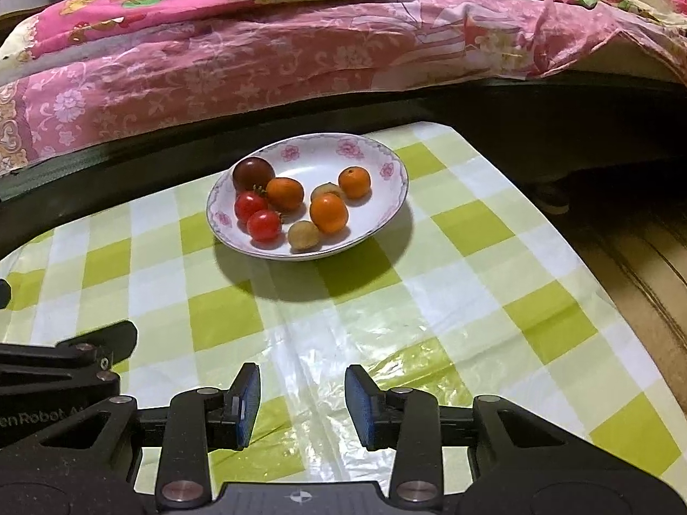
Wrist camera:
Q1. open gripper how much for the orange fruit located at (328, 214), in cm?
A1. around 3.0 centimeters

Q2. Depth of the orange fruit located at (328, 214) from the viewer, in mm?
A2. around 327 millimeters

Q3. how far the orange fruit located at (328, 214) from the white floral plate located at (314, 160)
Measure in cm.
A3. around 11.5 centimeters

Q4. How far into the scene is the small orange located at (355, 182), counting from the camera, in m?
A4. around 0.359 meters

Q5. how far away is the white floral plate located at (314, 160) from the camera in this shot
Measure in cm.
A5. around 41.6 centimeters

